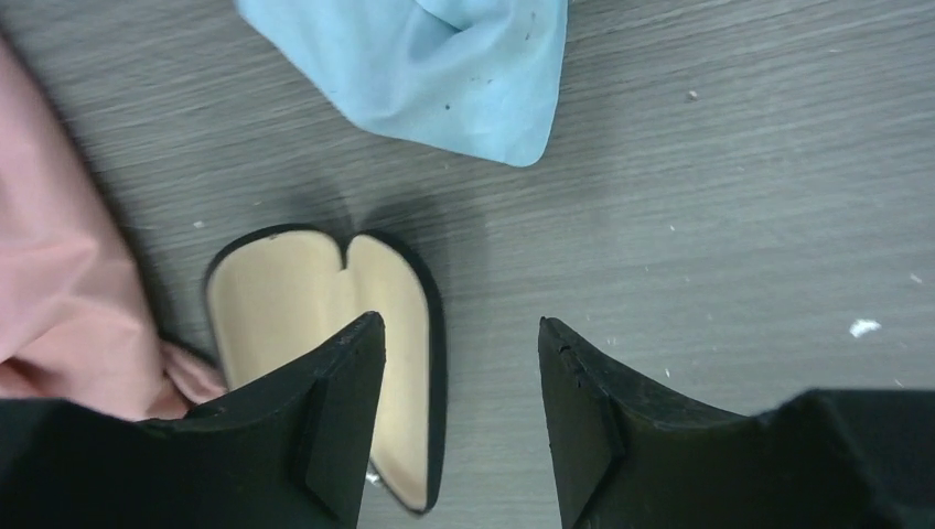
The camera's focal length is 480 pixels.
The gap from the gripper tips to the blue cloth at (x=437, y=71) is around 9 centimetres.
